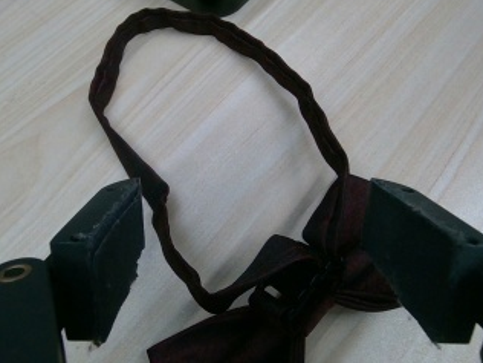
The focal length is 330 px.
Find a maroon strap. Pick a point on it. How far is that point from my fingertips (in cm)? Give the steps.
Where the fingertips would meet: at (253, 201), depth: about 11.4 cm
Maroon strap: at (323, 274), depth: about 10.8 cm
Forward = object depth - fingertip depth = 10.8 - 11.4 = -0.6 cm
Right of the fingertips: about 2.2 cm
Down from the fingertips: about 2.4 cm
Distance = sqrt(forward^2 + right^2 + down^2) = sqrt((-0.6)^2 + 2.2^2 + 2.4^2) = 3.3 cm
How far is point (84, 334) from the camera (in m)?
0.070
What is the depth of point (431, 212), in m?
0.074
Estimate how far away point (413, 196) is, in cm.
8.2
